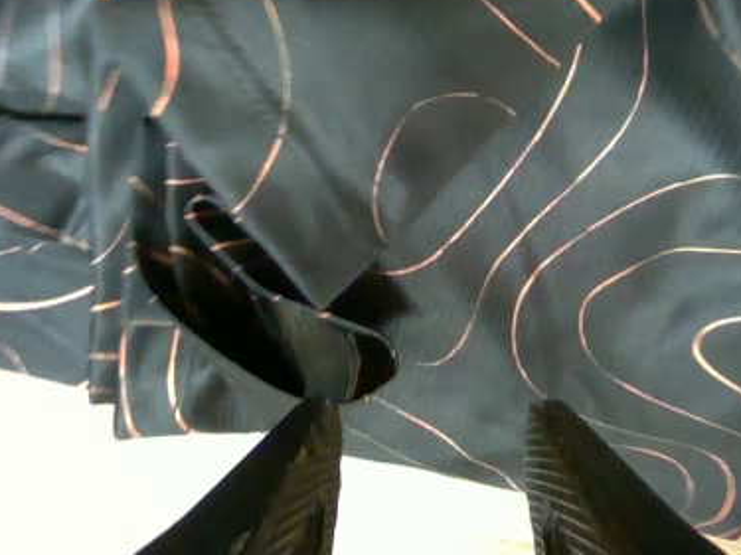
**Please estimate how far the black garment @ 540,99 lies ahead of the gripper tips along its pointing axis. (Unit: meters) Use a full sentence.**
The forward distance from the fingertips along the gripper's pointing direction to the black garment @ 540,99 is 0.076 m.

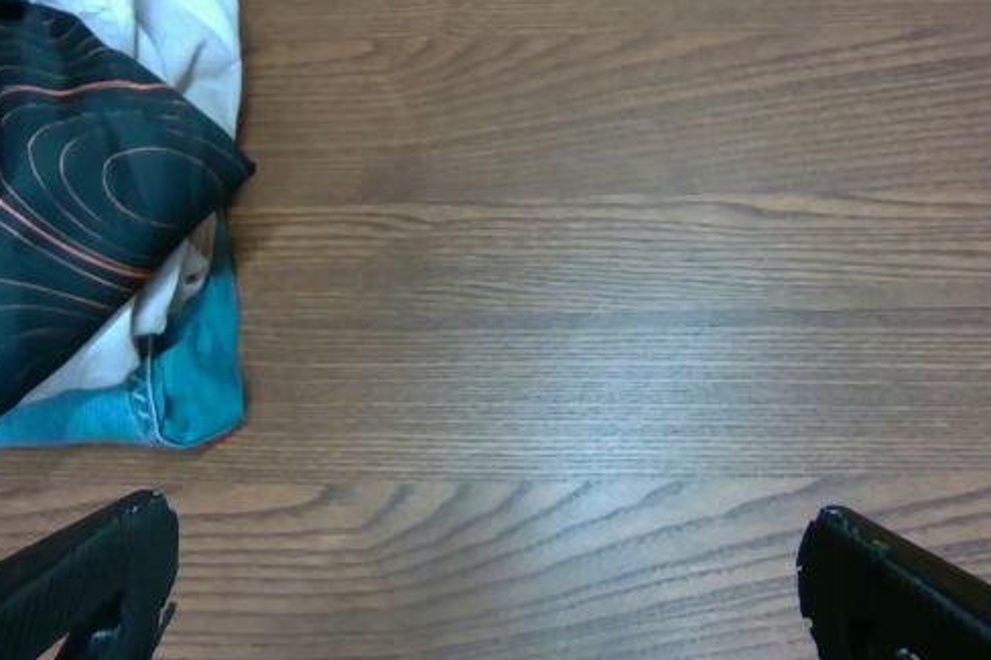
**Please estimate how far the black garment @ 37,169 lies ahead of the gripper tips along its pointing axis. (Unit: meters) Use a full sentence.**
The forward distance from the fingertips along the gripper's pointing direction to the black garment @ 37,169 is 0.184 m.

